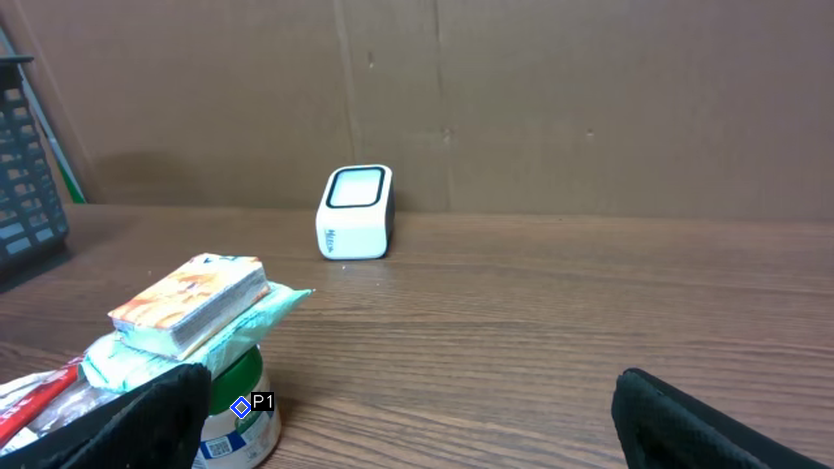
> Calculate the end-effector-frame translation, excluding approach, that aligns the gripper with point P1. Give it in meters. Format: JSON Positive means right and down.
{"right_m": -0.108, "down_m": 0.138}
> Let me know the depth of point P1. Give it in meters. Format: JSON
{"estimate_m": 0.263}
